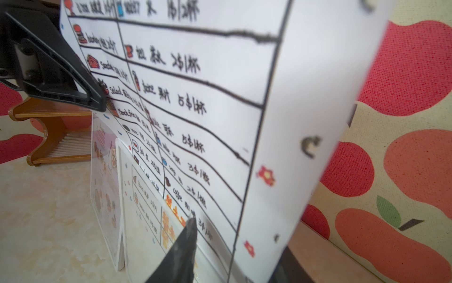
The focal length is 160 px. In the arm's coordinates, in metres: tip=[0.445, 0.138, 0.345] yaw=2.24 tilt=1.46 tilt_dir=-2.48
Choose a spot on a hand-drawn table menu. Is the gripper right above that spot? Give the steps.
Hand-drawn table menu: at (231, 81)
Spot straight below the gripper: (228, 227)
Gap right in the picture ≈ -0.008 m
Gap up in the picture ≈ 0.004 m
Picture right, in the arm's axes = (cos(yaw), sin(yaw)) = (cos(2.24), sin(2.24)) = (-0.620, 0.784)
Picture up, in the arm's axes = (-sin(yaw), cos(yaw)) = (-0.784, -0.620)
Move = gap right * picture right + gap up * picture up = -0.008 * (-0.620, 0.784) + 0.004 * (-0.784, -0.620) = (0.002, -0.009) m
New position = tip + move = (0.445, 0.138) + (0.002, -0.009) = (0.447, 0.129) m
Distance to move = sqrt(0.002^2 + (-0.009)^2) = 0.009 m
Lined up (within 0.02 m)? 0.009 < 0.02, so yes
